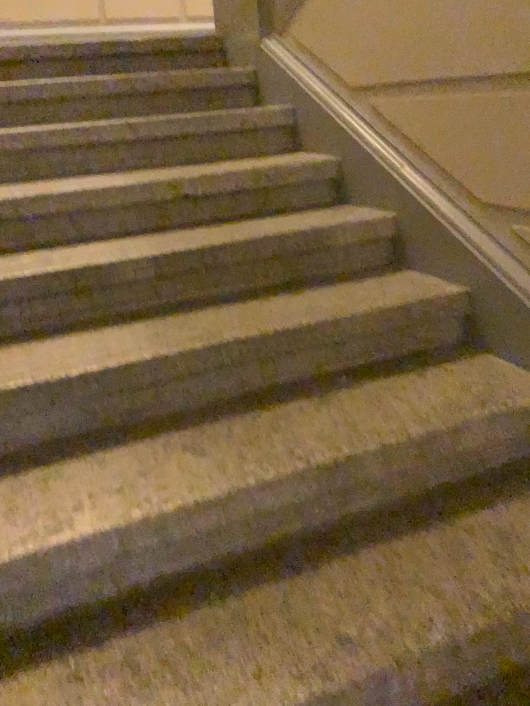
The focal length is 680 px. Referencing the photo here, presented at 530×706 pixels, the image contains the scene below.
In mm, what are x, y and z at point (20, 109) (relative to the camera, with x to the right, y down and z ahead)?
(-862, -855, 2372)

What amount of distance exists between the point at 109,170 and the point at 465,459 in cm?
144

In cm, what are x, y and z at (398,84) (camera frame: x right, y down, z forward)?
(37, -75, 189)

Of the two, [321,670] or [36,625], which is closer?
[321,670]

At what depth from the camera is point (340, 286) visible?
69.4 inches

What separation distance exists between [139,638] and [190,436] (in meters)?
0.43

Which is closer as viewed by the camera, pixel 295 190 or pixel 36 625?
pixel 36 625

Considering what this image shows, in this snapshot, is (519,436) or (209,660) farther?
(519,436)

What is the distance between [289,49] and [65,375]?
5.27 feet

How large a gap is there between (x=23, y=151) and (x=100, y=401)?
1.12m

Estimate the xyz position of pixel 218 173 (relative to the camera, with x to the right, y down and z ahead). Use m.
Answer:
(-0.14, -0.56, 2.11)

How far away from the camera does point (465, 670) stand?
1093mm

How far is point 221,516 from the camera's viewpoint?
49.1 inches

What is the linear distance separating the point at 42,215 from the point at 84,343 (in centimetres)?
61

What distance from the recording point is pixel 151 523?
1.19 m

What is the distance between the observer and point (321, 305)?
1629 mm

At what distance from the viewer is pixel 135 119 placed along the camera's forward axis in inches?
88.4

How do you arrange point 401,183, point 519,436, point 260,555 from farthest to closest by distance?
1. point 401,183
2. point 519,436
3. point 260,555

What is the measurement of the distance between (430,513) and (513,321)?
52cm

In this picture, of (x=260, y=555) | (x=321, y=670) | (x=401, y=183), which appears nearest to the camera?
(x=321, y=670)

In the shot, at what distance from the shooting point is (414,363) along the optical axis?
1672 mm

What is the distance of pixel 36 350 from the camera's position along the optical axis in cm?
144

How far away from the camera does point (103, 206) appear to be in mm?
2001
